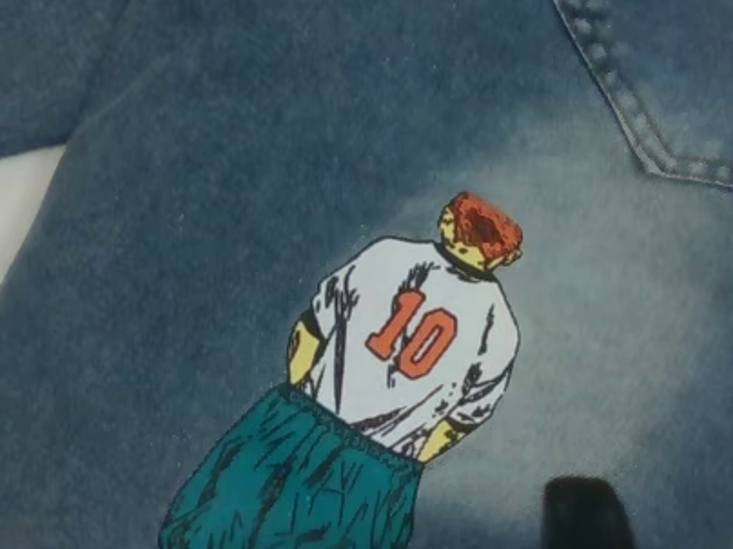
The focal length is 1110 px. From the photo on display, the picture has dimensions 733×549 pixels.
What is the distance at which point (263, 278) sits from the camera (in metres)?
0.33

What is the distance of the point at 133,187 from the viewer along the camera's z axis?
32.8 cm

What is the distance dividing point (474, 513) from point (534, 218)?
0.09m

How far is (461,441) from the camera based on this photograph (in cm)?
32.1

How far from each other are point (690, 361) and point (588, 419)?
0.04 meters

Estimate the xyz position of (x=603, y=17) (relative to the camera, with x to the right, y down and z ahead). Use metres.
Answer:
(0.077, -0.083, 0.361)

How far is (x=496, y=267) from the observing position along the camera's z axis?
334mm

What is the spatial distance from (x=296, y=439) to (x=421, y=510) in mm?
41

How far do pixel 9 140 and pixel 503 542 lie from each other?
188 millimetres

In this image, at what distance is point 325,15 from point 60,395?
14.0 centimetres

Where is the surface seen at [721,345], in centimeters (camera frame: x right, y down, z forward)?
(10.8, 2.2, 33.5)

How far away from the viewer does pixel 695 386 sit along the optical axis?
33.0 cm

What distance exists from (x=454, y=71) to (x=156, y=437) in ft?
0.47

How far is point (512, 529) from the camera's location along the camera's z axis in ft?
1.03

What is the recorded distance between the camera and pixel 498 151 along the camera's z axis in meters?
0.34

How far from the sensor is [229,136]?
33.5 centimetres

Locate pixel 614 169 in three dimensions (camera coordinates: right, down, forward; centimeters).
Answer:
(7.8, -3.3, 34.7)

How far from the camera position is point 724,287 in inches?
13.39
